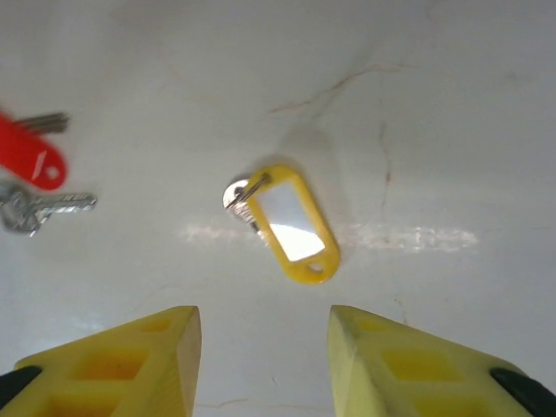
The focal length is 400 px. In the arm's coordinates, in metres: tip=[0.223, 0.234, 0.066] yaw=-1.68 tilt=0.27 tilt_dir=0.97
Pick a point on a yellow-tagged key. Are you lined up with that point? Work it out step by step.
Yellow-tagged key: pixel (289, 216)
Going straight down, the gripper lands at: (300, 229)
Offset right in the picture ≈ -0.005 m
Offset up in the picture ≈ 0.005 m
Picture right, in the arm's axes = (cos(yaw), sin(yaw)) = (cos(-1.68), sin(-1.68)) = (-0.109, -0.994)
Picture up, in the arm's axes = (-sin(yaw), cos(yaw)) = (0.994, -0.109)
Move = offset right × picture right + offset up × picture up = -0.005 × (-0.109, -0.994) + 0.005 × (0.994, -0.109) = (0.006, 0.004) m
Goal = tip + move = (0.223, 0.234) + (0.006, 0.004) = (0.229, 0.238) m
Length of the move = √(0.006² + 0.004²) = 0.007 m
Lined up (within 0.02 m)? 0.007 < 0.02, so yes
